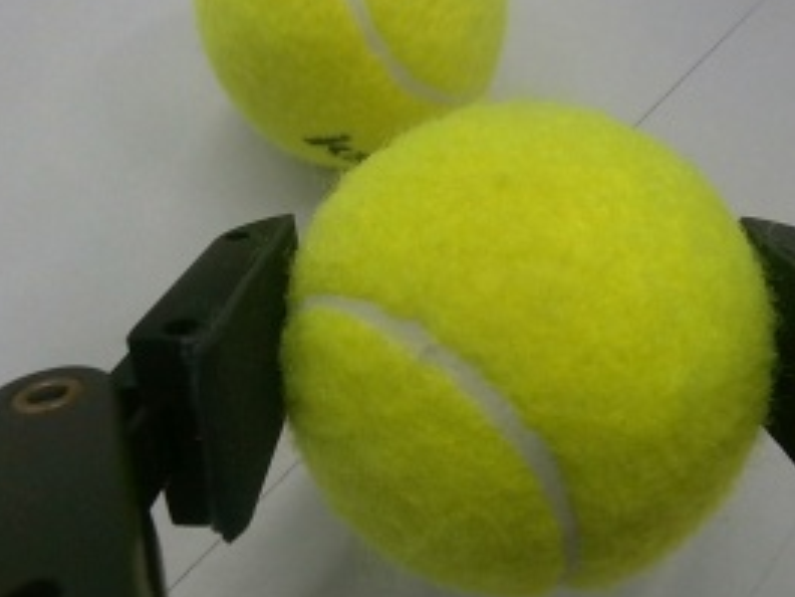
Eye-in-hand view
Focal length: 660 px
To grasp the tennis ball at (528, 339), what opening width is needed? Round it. 7 cm
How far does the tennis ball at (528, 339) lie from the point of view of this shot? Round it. 7 cm
